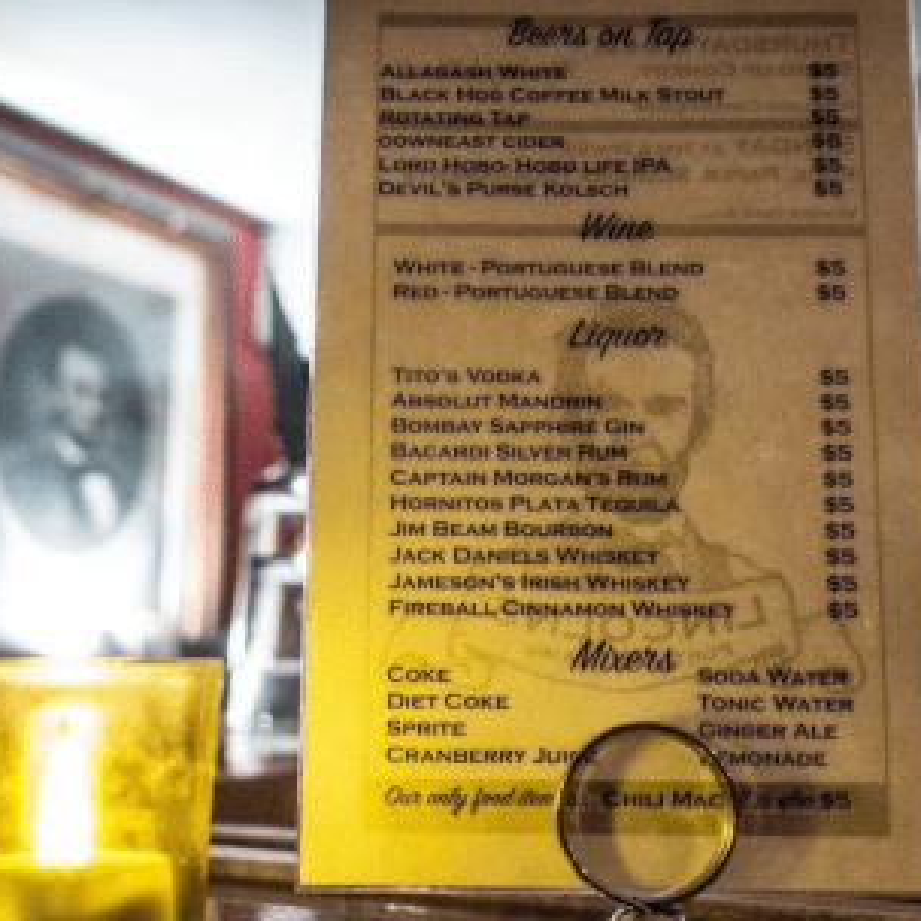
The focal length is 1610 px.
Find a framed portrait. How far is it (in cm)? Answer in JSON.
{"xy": [56, 401], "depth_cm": 185.3}
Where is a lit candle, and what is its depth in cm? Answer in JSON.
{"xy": [59, 901], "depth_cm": 32.5}
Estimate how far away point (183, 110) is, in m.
1.971
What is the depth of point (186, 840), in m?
0.345
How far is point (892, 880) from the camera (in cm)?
38.4
